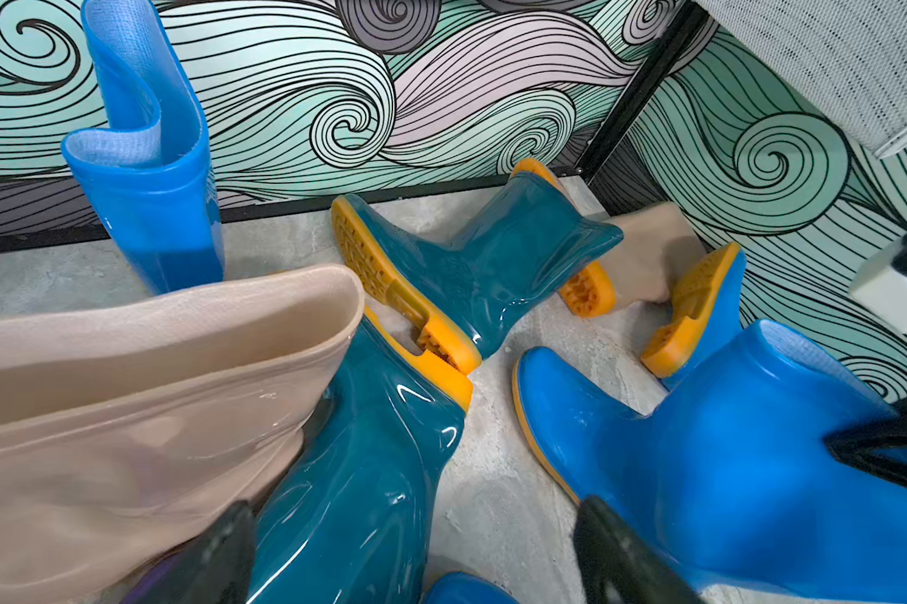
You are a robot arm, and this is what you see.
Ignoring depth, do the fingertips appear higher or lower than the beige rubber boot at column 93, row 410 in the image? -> lower
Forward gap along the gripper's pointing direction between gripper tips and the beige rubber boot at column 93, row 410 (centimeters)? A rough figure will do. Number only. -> 4
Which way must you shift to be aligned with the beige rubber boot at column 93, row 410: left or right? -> left
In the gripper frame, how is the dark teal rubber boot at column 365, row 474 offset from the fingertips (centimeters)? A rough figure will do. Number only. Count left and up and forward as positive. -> (+4, -19, +16)
